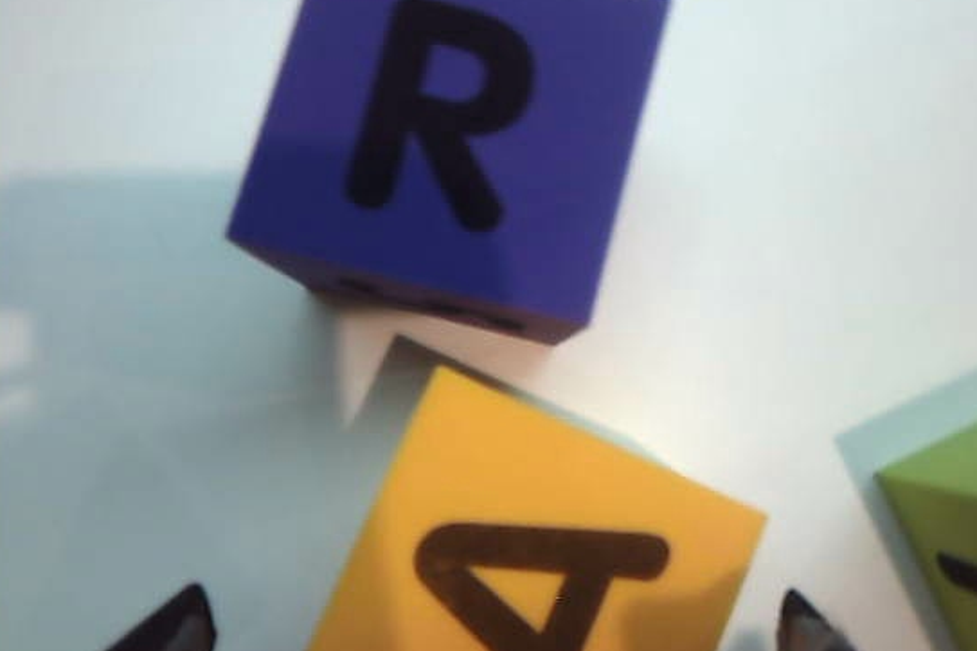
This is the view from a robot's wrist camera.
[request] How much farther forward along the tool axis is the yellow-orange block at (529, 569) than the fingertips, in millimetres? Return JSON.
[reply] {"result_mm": 9}
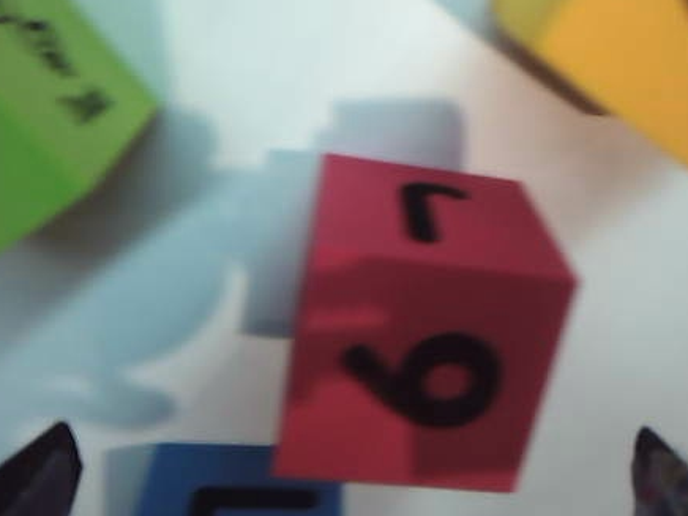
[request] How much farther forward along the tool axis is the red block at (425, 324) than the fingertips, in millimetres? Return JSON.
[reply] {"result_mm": 32}
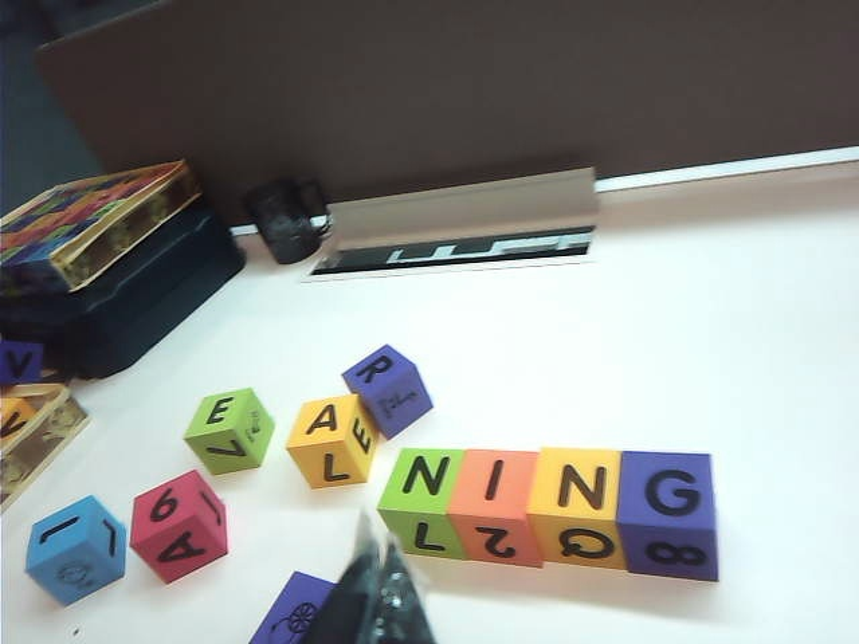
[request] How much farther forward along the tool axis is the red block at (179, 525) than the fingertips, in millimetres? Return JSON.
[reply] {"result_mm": 246}
